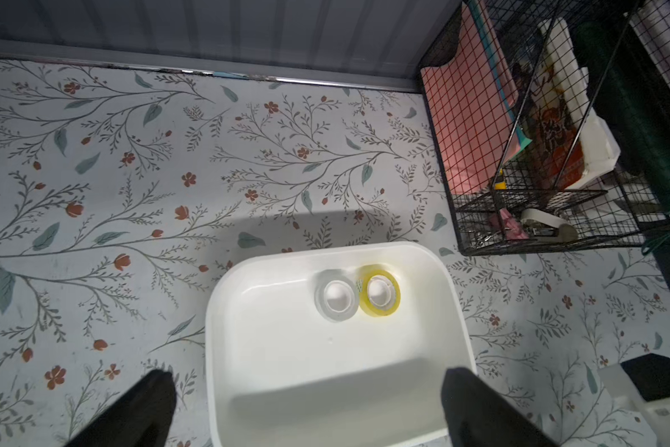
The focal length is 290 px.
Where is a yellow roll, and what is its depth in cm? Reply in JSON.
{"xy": [380, 294], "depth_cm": 33.2}
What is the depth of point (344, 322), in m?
0.32
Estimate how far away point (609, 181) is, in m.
0.38
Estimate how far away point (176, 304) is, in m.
0.29
